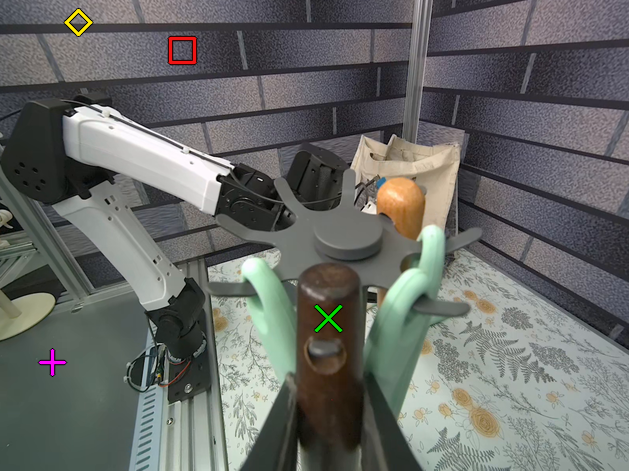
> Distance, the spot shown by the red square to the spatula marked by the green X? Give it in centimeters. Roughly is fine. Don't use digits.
Seventy centimetres
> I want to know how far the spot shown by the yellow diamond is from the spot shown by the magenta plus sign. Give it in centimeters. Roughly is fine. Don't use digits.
Sixty-one centimetres
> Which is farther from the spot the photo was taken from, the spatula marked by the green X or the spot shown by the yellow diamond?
The spot shown by the yellow diamond
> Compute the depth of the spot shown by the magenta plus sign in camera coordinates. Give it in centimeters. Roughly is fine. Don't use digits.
Fifty-five centimetres
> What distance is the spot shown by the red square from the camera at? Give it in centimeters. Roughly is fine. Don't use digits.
Fifty-eight centimetres
